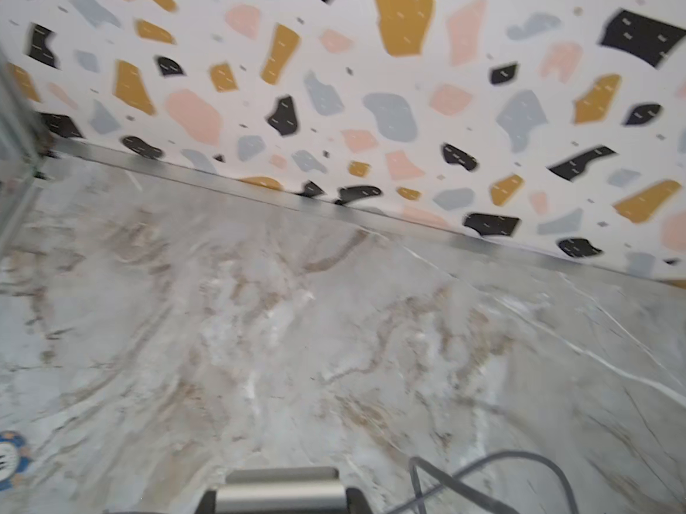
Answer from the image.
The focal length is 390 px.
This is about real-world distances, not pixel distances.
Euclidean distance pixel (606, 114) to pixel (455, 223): 16.0 cm.
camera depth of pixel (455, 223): 48.2 cm.
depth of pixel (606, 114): 36.4 cm.
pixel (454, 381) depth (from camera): 37.9 cm.
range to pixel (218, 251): 38.7 cm.
